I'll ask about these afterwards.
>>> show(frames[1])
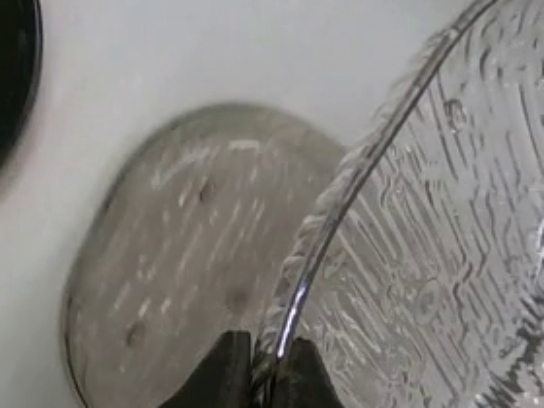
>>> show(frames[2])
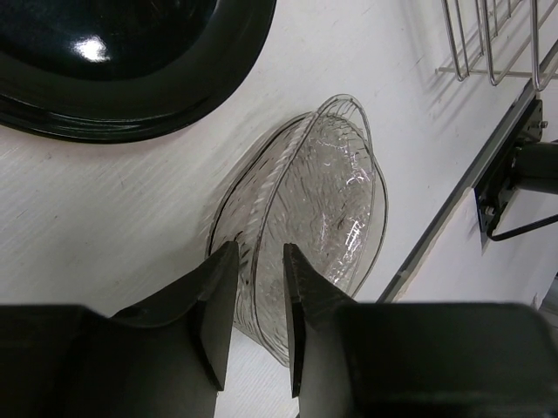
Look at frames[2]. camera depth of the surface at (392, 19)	246 mm
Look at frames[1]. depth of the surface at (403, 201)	184 mm
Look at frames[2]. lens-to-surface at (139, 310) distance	76 mm
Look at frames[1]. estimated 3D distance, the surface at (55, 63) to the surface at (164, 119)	44 mm
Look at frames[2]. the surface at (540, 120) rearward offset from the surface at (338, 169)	253 mm
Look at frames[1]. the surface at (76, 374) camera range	278 mm
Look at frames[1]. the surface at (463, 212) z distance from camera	199 mm
